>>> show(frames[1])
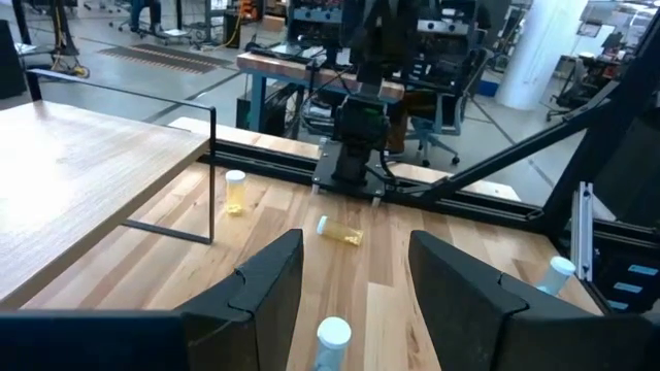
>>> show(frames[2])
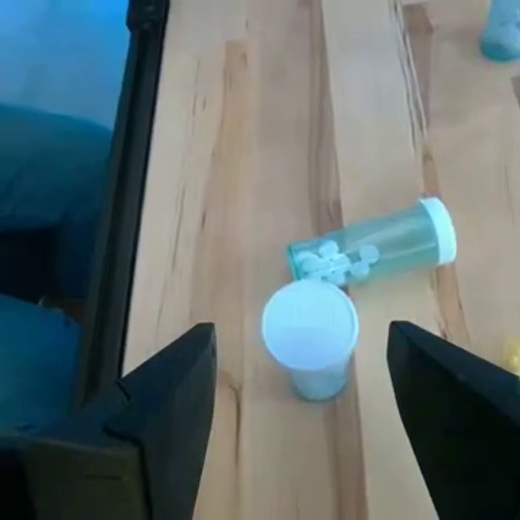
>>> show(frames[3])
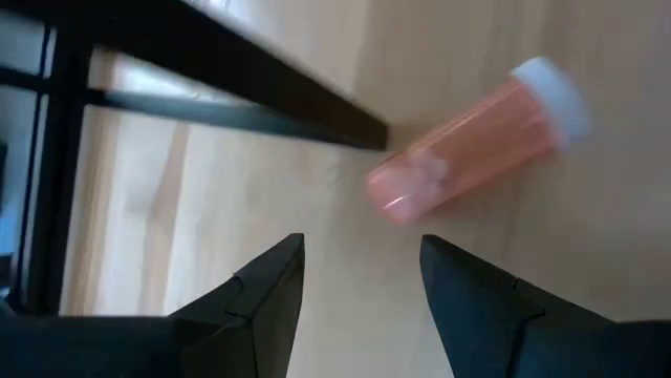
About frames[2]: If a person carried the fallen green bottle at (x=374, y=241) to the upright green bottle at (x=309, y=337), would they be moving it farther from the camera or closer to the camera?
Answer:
Closer
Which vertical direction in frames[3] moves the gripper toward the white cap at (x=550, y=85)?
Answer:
Up
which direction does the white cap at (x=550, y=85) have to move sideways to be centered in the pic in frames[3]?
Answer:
Left
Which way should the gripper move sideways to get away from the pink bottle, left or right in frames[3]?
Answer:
Left
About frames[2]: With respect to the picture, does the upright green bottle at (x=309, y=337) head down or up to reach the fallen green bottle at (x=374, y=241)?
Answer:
Up
